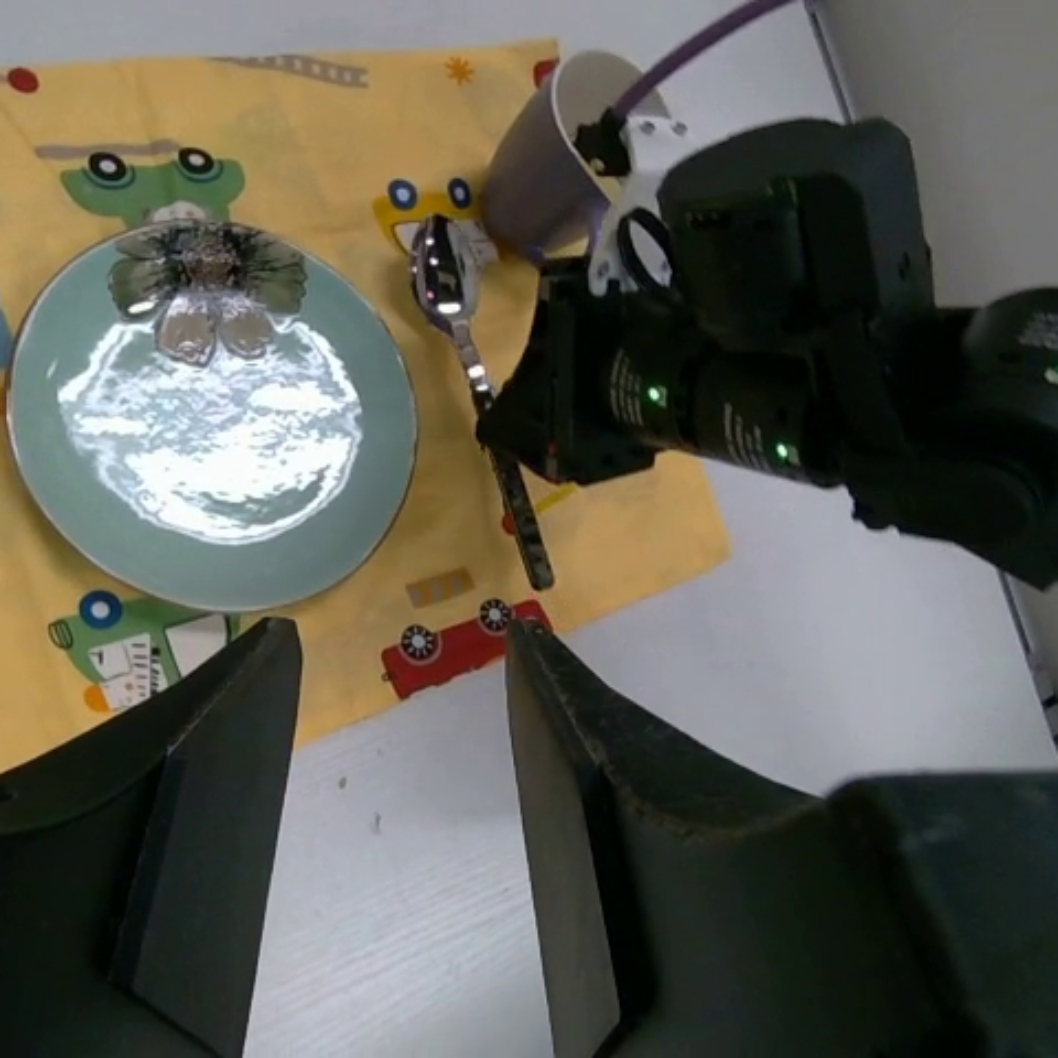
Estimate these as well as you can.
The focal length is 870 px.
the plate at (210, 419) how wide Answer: 0.195 m
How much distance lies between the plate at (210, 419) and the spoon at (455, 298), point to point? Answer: 0.150 m
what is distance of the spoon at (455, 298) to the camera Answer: 0.474 m
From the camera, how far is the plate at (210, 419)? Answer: 0.427 m
